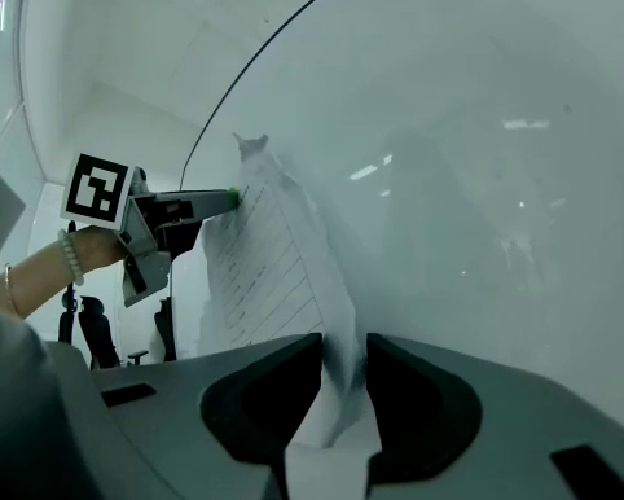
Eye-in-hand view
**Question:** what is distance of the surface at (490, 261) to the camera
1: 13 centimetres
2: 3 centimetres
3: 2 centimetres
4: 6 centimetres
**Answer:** 4

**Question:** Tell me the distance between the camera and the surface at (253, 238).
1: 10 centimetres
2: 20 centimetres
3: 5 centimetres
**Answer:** 2

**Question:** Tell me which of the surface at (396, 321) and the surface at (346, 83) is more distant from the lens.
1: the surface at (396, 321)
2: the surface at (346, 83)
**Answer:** 2

